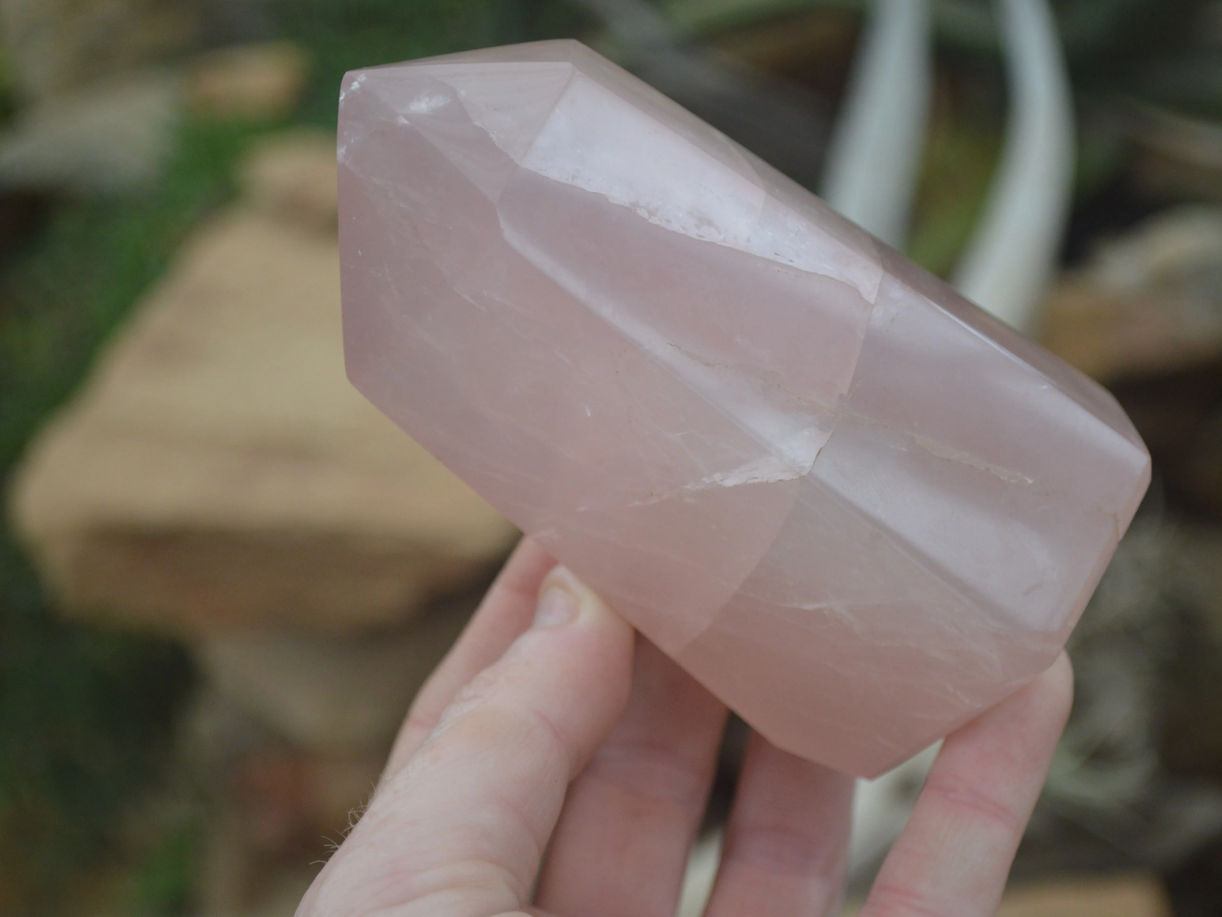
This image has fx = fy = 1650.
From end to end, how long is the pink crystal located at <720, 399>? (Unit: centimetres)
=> About 14.0 centimetres
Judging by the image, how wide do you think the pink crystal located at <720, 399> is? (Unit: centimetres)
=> About 7.0 centimetres
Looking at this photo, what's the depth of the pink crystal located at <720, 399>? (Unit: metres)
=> About 0.257 metres
